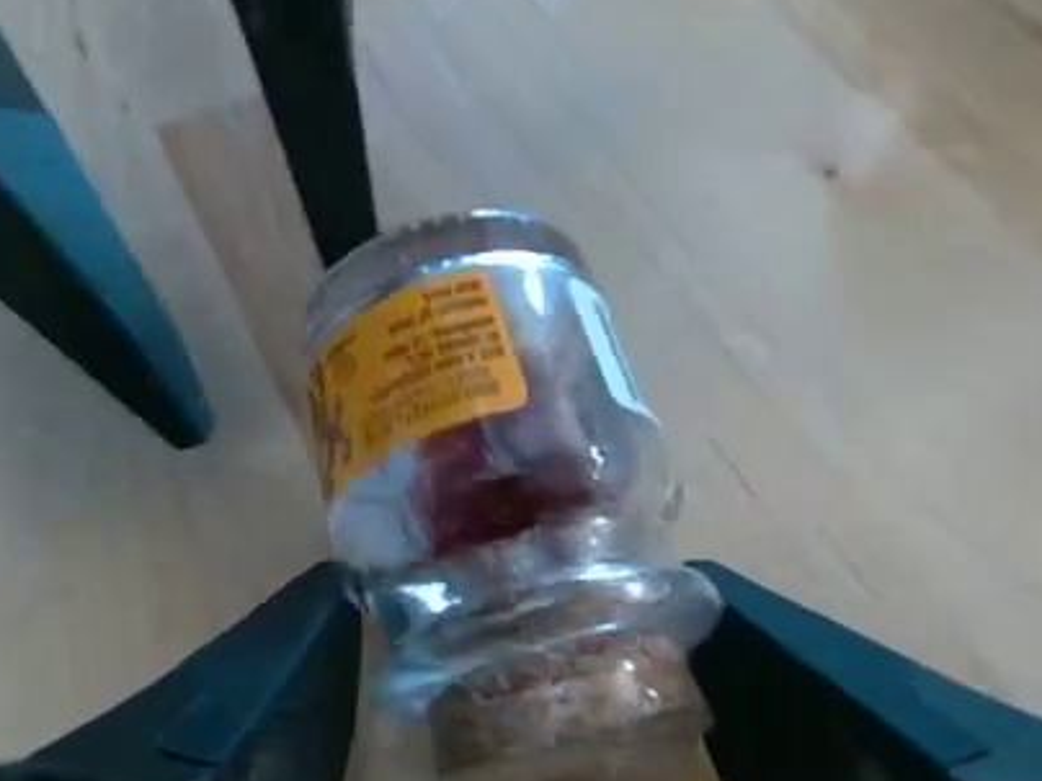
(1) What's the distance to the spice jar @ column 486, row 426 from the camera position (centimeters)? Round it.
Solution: It's roughly 9 cm from the lens.
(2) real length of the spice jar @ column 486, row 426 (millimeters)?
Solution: around 62 mm
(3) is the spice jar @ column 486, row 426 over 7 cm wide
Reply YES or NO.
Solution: NO
